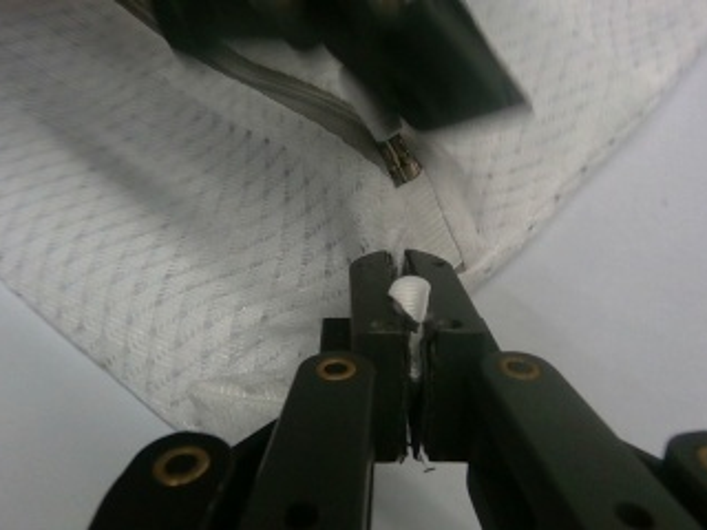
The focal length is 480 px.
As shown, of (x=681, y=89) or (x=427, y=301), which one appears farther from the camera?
(x=681, y=89)

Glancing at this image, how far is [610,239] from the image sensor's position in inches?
5.42

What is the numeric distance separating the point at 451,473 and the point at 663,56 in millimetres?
152

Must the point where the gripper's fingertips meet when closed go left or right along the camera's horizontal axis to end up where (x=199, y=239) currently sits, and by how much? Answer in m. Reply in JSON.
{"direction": "left", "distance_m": 0.049}

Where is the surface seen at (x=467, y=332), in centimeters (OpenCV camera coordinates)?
(1.7, 1.0, 7.3)

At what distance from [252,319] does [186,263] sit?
32 mm

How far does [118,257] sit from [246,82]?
0.065 metres

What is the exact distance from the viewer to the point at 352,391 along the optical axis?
6.5cm

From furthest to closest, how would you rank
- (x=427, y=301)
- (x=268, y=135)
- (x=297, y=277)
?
(x=268, y=135) > (x=297, y=277) > (x=427, y=301)

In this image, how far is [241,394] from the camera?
3.94 inches

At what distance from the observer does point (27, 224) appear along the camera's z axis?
13.4 cm

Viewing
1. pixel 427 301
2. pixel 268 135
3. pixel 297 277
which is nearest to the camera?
pixel 427 301

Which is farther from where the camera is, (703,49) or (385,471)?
(703,49)

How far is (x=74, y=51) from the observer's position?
154 mm

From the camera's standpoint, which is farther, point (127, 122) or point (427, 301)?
point (127, 122)

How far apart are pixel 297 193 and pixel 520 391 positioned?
0.085 m

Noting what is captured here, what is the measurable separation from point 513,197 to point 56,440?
0.137 meters

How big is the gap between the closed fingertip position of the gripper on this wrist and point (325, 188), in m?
0.036

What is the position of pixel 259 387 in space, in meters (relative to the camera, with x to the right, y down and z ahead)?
(-0.020, 0.026, 0.101)

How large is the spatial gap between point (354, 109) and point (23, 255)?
0.327 ft

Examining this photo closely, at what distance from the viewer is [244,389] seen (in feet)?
0.330

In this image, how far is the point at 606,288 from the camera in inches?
5.23

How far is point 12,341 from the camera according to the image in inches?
4.91

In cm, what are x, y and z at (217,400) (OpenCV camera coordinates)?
(-2.8, 2.8, 10.0)

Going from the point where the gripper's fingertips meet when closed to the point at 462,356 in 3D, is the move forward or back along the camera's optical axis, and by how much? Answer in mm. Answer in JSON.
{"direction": "back", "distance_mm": 39}

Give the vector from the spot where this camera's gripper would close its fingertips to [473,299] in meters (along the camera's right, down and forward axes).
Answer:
(0.024, 0.003, 0.019)

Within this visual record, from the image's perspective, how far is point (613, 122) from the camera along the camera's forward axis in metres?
0.151
